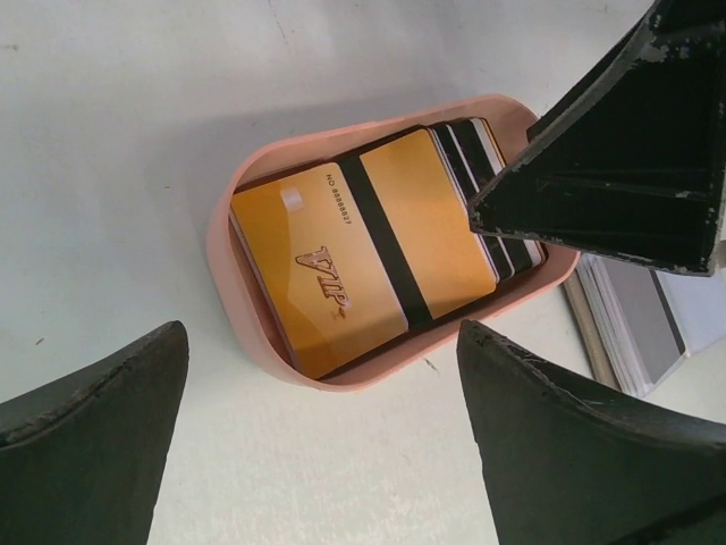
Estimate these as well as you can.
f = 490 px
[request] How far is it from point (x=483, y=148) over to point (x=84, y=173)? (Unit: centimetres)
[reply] ~19.2cm
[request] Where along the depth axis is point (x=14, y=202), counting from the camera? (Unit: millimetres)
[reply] ~176mm
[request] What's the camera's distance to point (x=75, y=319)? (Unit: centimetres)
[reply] ~18.0cm
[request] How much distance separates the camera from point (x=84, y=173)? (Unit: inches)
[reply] ~7.5in
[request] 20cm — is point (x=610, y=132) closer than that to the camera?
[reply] Yes
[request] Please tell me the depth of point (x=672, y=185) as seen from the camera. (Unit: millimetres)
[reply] ~142mm
